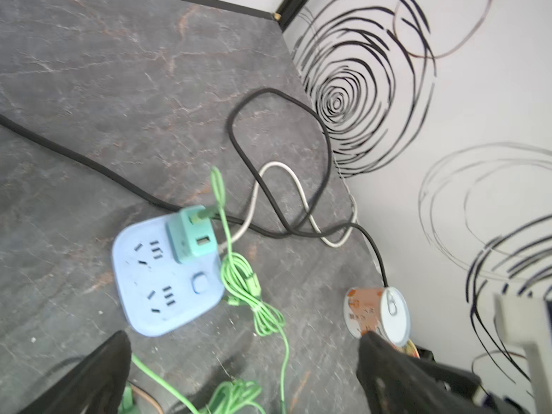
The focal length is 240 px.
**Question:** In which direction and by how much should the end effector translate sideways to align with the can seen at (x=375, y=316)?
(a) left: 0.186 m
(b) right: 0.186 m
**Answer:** b

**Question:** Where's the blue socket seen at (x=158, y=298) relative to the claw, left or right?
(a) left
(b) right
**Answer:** a

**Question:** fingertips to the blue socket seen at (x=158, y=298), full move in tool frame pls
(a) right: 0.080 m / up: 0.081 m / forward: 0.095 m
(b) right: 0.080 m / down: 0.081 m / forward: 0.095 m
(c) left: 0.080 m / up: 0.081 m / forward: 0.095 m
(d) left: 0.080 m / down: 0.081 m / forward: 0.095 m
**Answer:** d

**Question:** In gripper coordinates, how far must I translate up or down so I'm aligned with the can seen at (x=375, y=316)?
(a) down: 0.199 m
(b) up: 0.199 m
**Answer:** a

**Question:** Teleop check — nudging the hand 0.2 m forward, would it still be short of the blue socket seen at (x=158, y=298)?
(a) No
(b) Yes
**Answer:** a

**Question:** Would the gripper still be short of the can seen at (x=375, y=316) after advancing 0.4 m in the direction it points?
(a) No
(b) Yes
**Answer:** a

